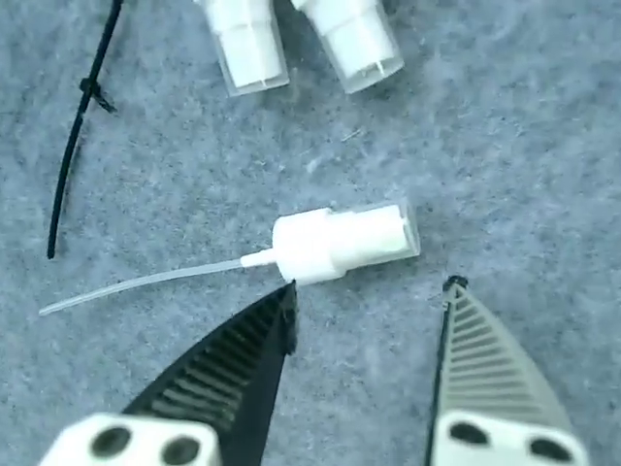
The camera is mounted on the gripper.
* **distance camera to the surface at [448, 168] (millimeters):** 131
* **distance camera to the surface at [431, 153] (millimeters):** 131
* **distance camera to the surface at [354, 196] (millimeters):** 142
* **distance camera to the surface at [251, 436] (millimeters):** 95
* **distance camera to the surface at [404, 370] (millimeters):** 162
